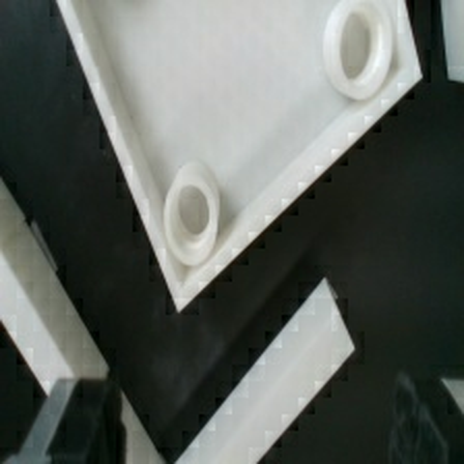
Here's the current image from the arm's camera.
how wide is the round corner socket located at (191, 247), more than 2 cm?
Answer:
yes
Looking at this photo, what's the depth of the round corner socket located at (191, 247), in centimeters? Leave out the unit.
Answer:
20.4
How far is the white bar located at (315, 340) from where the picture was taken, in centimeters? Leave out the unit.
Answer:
21.6
